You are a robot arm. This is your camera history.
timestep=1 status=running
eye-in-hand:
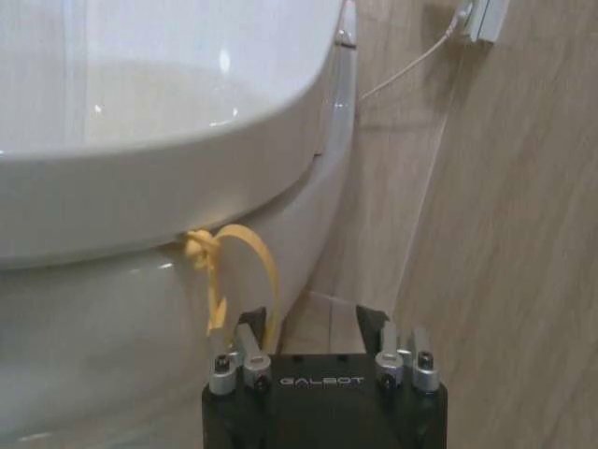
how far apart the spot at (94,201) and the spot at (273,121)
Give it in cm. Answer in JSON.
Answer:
{"result_cm": 11.5}
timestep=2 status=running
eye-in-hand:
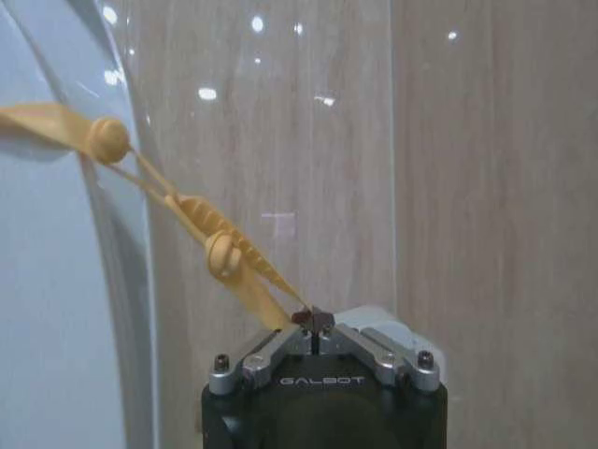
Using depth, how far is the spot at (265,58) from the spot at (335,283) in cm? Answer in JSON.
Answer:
{"result_cm": 40.0}
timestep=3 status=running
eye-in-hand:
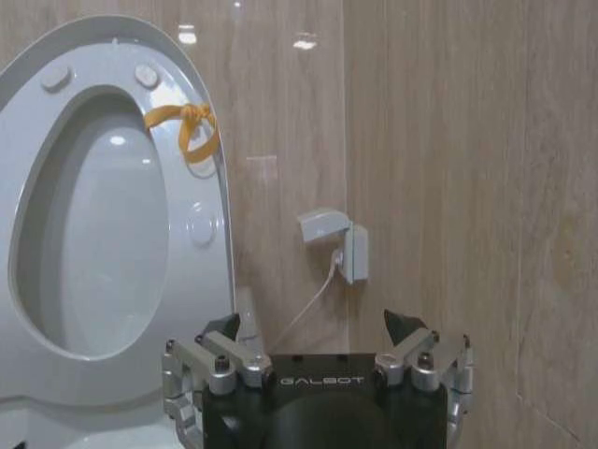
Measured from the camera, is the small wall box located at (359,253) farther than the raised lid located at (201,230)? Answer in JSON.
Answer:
{"result": true}
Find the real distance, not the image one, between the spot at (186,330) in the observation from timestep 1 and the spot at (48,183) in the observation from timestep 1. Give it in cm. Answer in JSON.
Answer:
{"result_cm": 10.1}
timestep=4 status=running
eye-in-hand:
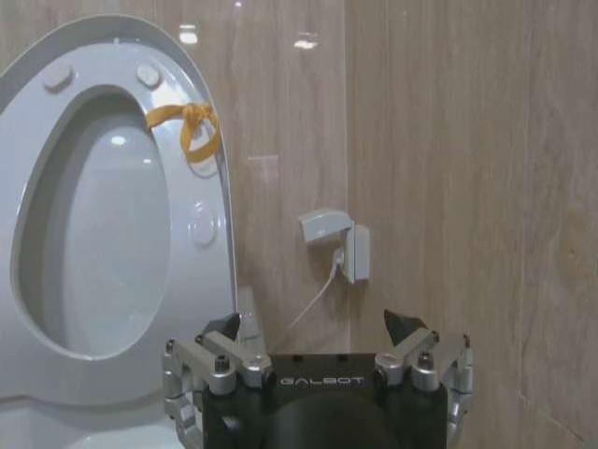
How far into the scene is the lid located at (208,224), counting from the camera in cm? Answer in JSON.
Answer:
{"result_cm": 42.1}
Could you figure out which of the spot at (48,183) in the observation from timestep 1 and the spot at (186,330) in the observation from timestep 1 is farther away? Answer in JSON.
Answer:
{"result": "spot at (186,330) in the observation from timestep 1"}
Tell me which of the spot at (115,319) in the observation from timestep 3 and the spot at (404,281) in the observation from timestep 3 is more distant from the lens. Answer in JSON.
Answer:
{"result": "spot at (404,281) in the observation from timestep 3"}
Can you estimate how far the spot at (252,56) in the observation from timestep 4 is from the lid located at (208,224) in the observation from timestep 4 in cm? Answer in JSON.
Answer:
{"result_cm": 43.8}
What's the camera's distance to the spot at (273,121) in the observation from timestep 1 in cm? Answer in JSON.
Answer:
{"result_cm": 21.1}
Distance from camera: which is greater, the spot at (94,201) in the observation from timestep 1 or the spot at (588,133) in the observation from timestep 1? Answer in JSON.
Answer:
{"result": "spot at (588,133) in the observation from timestep 1"}
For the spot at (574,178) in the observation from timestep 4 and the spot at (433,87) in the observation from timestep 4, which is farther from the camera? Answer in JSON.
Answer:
{"result": "spot at (433,87) in the observation from timestep 4"}
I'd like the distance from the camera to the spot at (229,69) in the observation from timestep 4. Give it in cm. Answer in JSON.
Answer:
{"result_cm": 72.1}
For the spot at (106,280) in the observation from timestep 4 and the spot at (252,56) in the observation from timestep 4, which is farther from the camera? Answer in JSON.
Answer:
{"result": "spot at (252,56) in the observation from timestep 4"}
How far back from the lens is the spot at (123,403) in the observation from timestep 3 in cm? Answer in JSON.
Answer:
{"result_cm": 44.9}
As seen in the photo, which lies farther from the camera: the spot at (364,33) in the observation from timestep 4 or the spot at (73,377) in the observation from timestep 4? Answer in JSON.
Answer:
{"result": "spot at (364,33) in the observation from timestep 4"}
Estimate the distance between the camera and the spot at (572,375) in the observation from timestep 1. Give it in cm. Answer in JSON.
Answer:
{"result_cm": 28.1}
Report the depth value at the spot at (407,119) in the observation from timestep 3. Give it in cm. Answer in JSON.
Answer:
{"result_cm": 51.7}
